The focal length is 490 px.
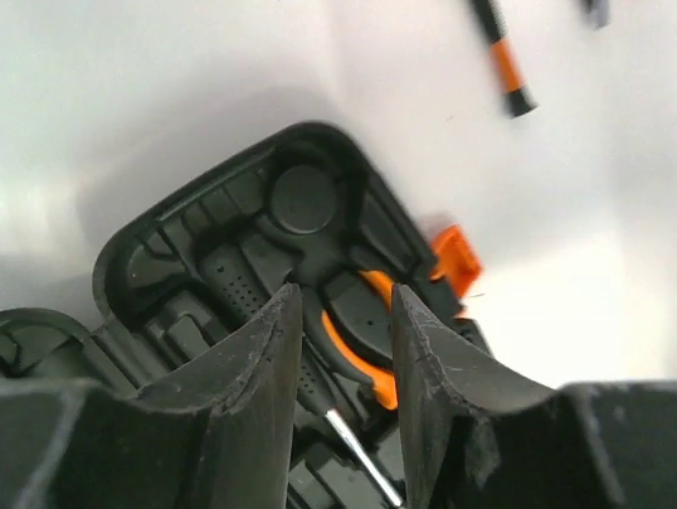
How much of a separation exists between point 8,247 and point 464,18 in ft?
0.92

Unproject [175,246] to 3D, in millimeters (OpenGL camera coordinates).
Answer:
(-76, 4, -231)

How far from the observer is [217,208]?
228 mm

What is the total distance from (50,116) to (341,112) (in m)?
0.14

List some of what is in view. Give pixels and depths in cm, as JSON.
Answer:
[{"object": "pliers", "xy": [355, 343], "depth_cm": 27.1}]

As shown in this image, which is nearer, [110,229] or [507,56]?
[110,229]

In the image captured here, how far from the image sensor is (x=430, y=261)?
10.92 inches

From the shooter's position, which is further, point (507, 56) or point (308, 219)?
point (507, 56)

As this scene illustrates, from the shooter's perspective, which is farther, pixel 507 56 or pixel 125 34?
pixel 507 56

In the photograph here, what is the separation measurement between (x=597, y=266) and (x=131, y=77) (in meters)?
0.33

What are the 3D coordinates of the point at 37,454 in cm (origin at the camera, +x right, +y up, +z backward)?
(-1.9, -1.3, -3.2)

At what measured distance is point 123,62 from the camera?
234 millimetres

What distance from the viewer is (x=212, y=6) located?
0.806ft

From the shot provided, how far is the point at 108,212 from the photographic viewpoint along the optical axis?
0.24 m

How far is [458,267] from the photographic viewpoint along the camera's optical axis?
0.31m

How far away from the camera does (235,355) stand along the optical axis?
93 millimetres

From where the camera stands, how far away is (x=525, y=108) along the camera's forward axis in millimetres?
311

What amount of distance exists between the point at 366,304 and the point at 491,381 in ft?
0.63
